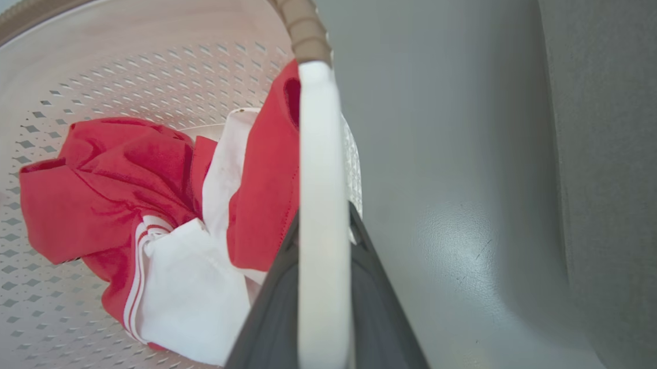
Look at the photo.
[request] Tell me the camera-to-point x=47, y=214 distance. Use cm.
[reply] 16.9 centimeters or so.
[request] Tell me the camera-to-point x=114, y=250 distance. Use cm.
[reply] 17.8 centimeters or so.
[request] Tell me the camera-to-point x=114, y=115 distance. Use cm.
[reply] 20.9 centimeters or so.
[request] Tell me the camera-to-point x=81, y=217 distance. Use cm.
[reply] 17.0 centimeters or so.
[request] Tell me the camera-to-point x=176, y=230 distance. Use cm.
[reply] 16.7 centimeters or so.
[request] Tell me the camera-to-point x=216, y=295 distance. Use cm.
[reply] 16.2 centimeters or so.
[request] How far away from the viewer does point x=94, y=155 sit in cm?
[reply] Roughly 18.2 centimeters.
